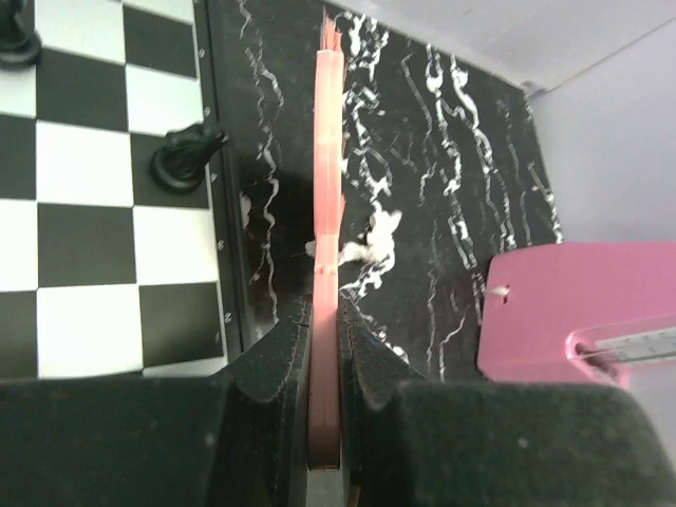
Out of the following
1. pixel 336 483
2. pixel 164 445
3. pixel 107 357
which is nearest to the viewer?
pixel 164 445

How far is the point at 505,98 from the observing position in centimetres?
44.1

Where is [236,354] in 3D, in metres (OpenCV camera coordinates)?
(-0.044, 0.045, 0.193)

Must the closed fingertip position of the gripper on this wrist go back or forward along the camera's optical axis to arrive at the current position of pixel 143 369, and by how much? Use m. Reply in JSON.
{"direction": "forward", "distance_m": 0.021}

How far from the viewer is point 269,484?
0.209 feet

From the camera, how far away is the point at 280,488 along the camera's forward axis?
0.069m

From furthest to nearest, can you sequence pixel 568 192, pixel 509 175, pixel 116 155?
1. pixel 568 192
2. pixel 509 175
3. pixel 116 155

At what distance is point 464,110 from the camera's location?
389 mm

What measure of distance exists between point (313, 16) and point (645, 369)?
0.346 m

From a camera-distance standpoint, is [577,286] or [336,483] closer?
[336,483]

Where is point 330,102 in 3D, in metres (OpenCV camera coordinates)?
(0.000, -0.053, 0.143)

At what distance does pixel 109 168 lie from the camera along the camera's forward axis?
7.17 inches

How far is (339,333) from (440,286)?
0.212 m

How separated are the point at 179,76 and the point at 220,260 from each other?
0.099 meters

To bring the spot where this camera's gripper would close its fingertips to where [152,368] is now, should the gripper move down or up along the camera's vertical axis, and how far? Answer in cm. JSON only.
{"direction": "down", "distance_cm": 2.8}

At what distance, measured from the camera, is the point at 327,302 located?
0.420 feet

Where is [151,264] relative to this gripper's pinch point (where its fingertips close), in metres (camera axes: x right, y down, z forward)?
(-0.077, -0.015, 0.033)

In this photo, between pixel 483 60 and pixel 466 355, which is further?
pixel 483 60

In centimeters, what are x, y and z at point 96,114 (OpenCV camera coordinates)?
(-10.6, -6.4, 18.5)

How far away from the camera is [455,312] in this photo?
0.312 meters

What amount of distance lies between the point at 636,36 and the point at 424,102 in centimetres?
25.2

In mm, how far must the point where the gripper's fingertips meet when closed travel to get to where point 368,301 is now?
123

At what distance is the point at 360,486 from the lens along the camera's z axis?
0.070 m

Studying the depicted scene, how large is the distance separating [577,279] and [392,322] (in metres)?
0.133

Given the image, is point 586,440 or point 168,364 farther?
point 168,364

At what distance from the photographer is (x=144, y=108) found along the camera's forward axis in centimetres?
19.8

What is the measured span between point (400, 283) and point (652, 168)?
0.307 meters
